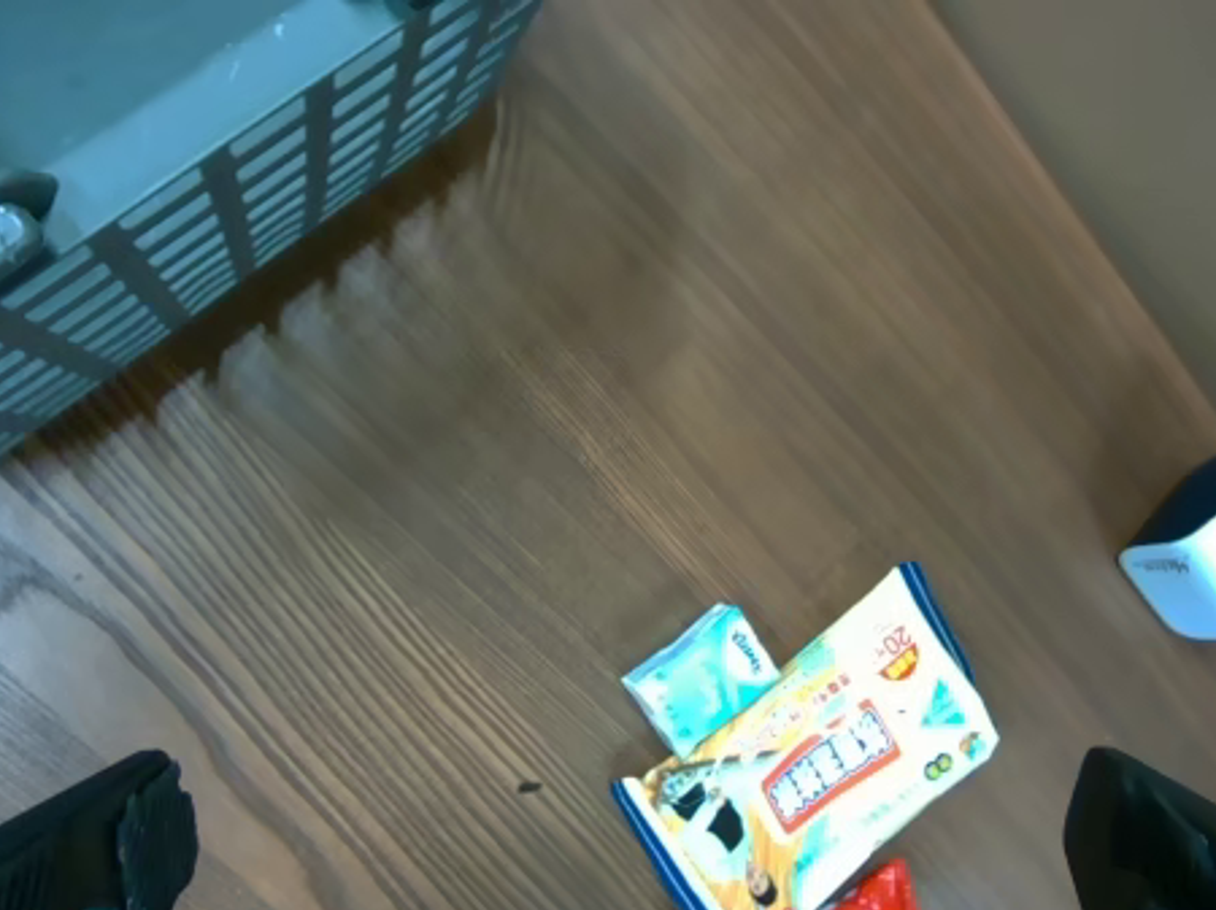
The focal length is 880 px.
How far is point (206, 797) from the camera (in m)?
0.430
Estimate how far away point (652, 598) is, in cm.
50.1
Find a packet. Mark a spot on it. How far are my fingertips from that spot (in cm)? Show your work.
Where the fingertips would meet: pixel (623, 798), depth: about 9.5 cm
Packet: pixel (766, 814), depth: about 48.5 cm
Ahead = object depth - fingertip depth = 48.5 - 9.5 = 39.0 cm
Right of the fingertips: about 7.5 cm
Down from the fingertips: about 14.7 cm
Distance = sqrt(ahead^2 + right^2 + down^2) = sqrt(39.0^2 + 7.5^2 + 14.7^2) = 42.3 cm
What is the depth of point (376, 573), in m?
0.457
